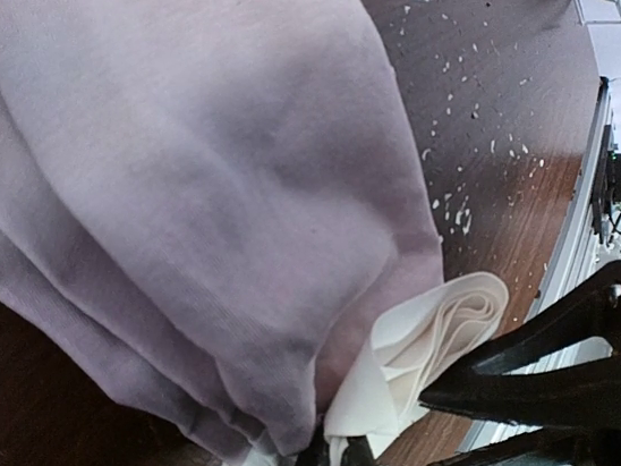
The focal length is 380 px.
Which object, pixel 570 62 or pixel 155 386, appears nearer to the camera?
pixel 155 386

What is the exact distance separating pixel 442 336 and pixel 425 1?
4.68 inches

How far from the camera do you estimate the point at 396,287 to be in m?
0.105

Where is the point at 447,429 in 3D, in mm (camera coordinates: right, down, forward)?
(60, 87, 146)

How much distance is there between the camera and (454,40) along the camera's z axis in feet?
0.443

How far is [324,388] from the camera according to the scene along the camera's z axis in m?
0.090

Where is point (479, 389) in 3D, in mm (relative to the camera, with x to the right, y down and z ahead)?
(40, 37, 80)

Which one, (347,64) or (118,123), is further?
(347,64)

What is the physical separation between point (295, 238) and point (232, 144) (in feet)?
0.080

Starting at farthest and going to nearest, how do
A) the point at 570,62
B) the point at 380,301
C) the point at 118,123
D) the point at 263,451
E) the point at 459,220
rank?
the point at 570,62
the point at 459,220
the point at 380,301
the point at 263,451
the point at 118,123

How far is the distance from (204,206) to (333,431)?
2.18 inches

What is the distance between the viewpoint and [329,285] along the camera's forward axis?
0.287ft

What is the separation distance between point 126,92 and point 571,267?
33.9 centimetres

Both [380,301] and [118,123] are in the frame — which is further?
[380,301]

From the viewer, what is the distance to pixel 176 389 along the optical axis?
6.7 cm

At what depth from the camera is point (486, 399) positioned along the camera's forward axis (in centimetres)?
7.6

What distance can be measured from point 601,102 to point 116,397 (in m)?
0.647

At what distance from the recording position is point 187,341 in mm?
66

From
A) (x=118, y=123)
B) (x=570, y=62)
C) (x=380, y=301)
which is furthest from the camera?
(x=570, y=62)

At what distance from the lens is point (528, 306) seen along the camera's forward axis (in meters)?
0.201

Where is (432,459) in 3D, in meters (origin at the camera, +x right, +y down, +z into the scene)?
(0.053, 0.100, 0.141)

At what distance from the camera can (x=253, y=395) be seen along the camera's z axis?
7.3 centimetres

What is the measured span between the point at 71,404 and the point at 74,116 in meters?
0.052
